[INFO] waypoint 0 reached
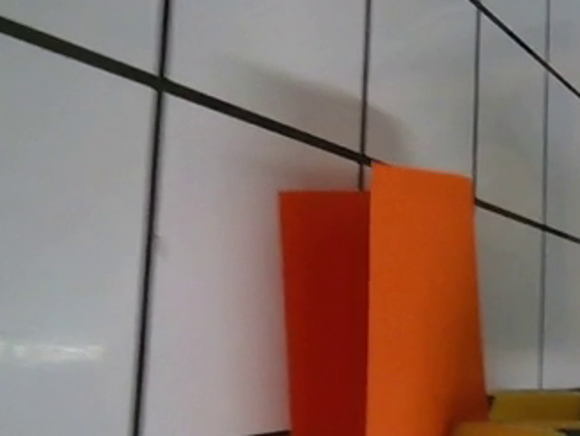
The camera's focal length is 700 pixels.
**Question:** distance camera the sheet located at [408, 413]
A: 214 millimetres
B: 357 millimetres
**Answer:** A

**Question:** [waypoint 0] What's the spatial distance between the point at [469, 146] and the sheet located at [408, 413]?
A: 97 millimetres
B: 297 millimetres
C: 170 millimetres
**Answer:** C

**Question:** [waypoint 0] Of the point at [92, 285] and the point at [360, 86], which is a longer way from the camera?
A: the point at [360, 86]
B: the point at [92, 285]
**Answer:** A

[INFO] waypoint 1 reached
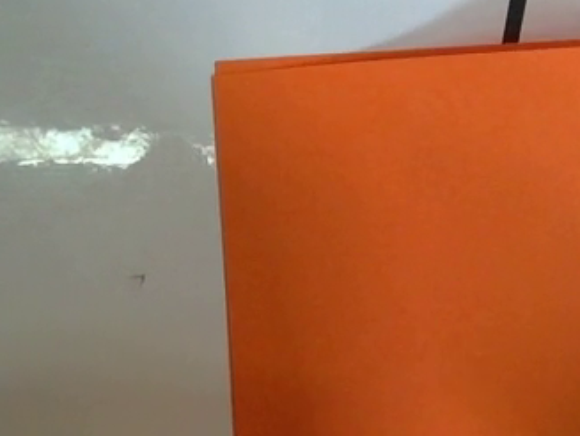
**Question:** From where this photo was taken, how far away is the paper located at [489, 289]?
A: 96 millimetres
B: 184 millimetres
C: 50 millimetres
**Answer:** A

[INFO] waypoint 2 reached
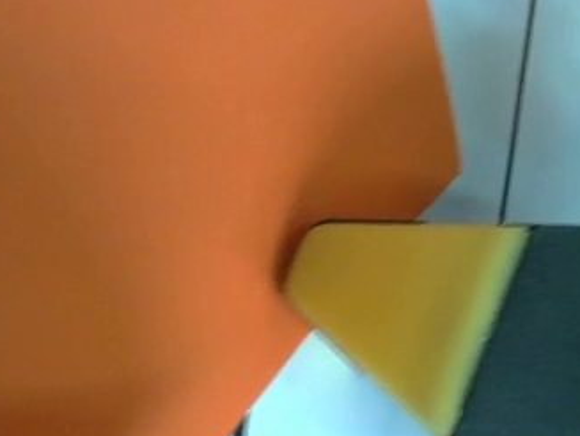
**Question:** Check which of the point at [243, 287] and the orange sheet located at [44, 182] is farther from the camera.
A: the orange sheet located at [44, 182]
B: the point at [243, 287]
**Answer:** B

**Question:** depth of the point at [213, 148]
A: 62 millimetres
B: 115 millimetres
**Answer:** B

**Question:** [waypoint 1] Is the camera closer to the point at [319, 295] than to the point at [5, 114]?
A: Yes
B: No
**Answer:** B

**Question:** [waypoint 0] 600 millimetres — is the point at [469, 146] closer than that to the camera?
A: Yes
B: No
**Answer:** A

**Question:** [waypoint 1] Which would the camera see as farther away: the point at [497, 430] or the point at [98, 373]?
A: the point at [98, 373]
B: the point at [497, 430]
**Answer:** B

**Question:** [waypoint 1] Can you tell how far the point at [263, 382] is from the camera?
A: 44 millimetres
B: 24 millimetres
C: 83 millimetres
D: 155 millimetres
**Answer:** C

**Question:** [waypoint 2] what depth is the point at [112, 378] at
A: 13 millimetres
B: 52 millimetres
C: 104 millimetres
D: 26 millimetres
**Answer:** C

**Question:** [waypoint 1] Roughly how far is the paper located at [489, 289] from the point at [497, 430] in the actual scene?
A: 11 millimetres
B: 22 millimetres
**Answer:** B

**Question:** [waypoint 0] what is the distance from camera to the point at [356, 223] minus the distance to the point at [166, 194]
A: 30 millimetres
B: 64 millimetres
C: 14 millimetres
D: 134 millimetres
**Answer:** B

